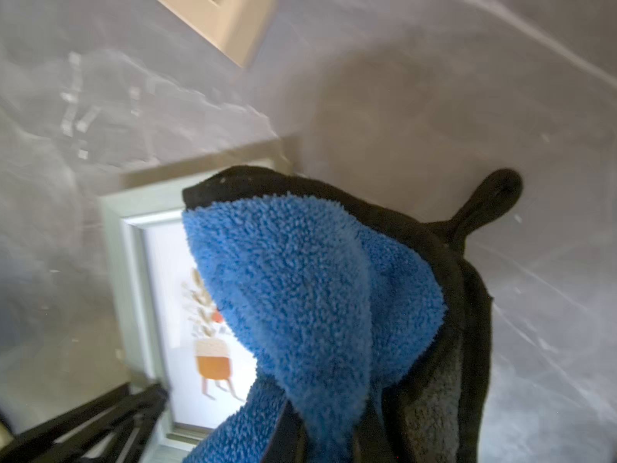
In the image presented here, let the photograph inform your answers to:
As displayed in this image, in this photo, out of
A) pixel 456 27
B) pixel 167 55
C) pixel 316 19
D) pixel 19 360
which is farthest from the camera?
pixel 19 360

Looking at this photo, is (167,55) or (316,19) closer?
(316,19)

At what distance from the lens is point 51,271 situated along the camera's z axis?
10.11 inches

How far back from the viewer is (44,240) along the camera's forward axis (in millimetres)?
255

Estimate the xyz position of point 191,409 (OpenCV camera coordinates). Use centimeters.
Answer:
(-8.8, 12.5, 19.8)

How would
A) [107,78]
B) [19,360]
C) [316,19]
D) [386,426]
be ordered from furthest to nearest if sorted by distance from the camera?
[19,360] > [107,78] > [316,19] > [386,426]

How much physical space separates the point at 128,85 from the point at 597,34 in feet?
0.877

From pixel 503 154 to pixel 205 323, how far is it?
19.9cm

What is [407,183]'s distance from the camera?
0.443 ft

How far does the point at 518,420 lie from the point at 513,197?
0.106 metres

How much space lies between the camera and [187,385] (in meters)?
0.196

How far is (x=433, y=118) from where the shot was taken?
0.418 feet

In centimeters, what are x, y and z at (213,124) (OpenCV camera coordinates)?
(-6.1, -6.5, 17.2)

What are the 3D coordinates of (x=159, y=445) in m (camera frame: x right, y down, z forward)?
(-0.113, 0.152, 0.201)

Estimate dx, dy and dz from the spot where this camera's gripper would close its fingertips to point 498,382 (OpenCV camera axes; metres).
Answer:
(0.094, 0.021, 0.035)

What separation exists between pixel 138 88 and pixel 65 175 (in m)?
0.110

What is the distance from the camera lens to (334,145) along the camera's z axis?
0.146 metres

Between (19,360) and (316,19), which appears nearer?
(316,19)

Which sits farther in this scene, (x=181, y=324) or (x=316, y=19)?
(x=181, y=324)

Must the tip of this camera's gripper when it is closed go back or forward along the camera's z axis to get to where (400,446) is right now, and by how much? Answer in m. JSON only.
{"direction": "back", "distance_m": 0.031}

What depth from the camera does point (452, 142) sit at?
12.6cm

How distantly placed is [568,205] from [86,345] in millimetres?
370

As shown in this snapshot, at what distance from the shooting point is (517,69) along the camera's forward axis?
114 mm

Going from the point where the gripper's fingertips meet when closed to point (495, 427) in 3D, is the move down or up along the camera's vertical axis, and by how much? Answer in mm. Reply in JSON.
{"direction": "down", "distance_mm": 45}

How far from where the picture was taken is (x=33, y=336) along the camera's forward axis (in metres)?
0.282

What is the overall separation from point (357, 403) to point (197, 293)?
14.8cm

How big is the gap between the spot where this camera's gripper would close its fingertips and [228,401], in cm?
12.3
